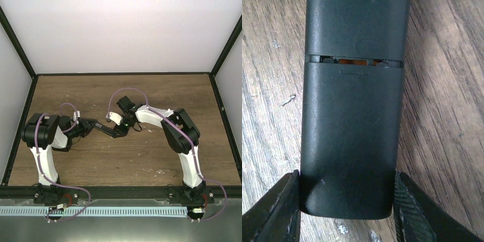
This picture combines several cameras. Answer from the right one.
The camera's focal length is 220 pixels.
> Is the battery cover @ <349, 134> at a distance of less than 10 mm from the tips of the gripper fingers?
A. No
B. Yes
A. No
